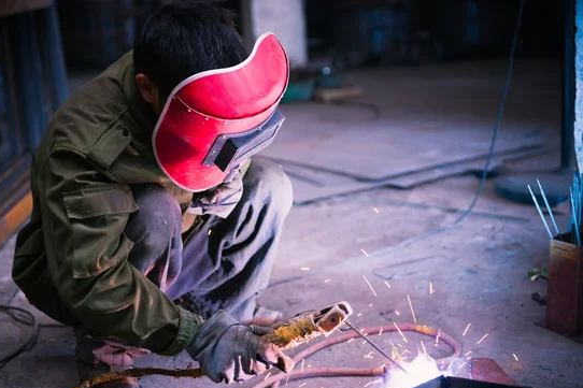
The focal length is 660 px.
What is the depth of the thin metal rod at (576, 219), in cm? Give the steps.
Edges: (575, 194), (577, 245)
Actual size ~ 17.7 cm
Size in pixels = sqrt((577 - 575)**2 + (245 - 194)**2) = 51 px
Depth = focal length * actual size / size in pixels = 660 * 17.7 / 51 = 229.1 cm
